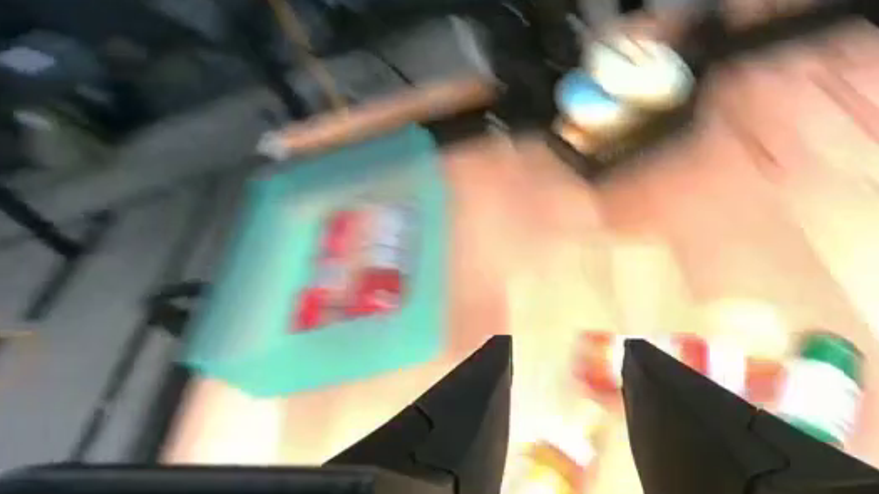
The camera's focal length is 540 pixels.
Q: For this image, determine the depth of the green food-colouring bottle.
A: Approximately 28.9 centimeters.
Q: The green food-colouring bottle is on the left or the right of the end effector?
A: Right, that's it.
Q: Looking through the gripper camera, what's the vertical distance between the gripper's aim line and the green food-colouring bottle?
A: Just 11.0 centimeters down.
